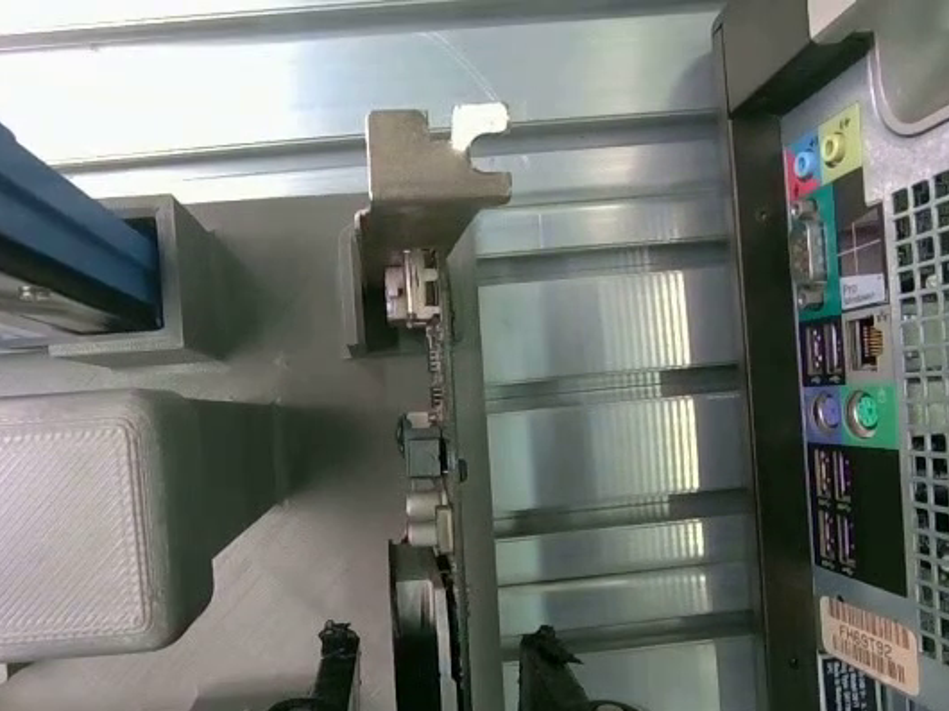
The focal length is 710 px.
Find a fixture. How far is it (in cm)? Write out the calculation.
Pixel: (43, 518)
Endpoints: (90, 393), (109, 652)
Span in the image = √((109 − 90)² + (652 − 393)²) = 260 px
Actual span ≈ 2.7 cm
Depth = focal length × actual span / span in the image = 710 × 2.7 / 260 = 7.4 cm
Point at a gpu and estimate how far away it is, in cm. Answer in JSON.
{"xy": [448, 518], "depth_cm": 14.3}
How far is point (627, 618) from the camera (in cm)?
22.5
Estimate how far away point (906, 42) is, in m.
0.156
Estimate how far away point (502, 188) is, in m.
0.093
